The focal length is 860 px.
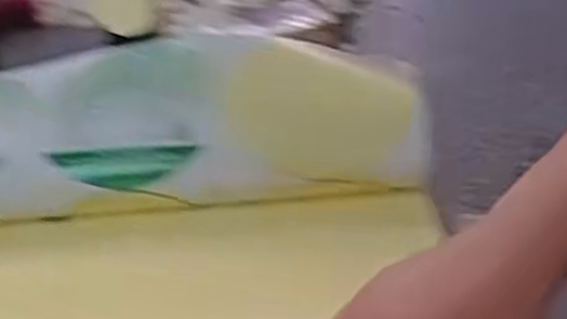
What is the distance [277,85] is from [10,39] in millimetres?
268

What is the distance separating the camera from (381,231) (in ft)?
2.225

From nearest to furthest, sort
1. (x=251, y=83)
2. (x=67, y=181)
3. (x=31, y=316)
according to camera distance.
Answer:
1. (x=31, y=316)
2. (x=67, y=181)
3. (x=251, y=83)

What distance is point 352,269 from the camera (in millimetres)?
661

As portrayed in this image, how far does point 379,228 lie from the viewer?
680mm

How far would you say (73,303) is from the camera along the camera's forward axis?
62.4cm

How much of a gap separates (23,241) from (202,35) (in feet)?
0.789

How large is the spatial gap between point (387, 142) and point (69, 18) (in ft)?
1.157

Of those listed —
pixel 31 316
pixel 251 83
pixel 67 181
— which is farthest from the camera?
pixel 251 83

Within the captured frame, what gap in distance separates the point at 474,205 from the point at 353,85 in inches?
33.70

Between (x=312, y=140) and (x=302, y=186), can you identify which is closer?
(x=302, y=186)

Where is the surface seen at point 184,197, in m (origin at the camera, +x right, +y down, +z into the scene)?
(-0.079, 0.031, 0.687)

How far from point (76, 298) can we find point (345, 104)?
339mm

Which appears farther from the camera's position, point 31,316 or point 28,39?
point 28,39

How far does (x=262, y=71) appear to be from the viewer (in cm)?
80.8

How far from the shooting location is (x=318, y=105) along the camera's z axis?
843 mm

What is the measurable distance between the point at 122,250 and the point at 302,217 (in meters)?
0.143

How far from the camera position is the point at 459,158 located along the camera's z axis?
65.52 inches

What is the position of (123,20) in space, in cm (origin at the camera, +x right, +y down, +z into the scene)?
(-16.3, -14.2, 89.0)

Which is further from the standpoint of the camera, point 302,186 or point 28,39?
point 28,39

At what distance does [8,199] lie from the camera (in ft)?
2.241

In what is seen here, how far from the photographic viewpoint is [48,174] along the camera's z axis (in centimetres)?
68.8

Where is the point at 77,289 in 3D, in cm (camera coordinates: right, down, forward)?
(-15.2, 9.6, 63.4)
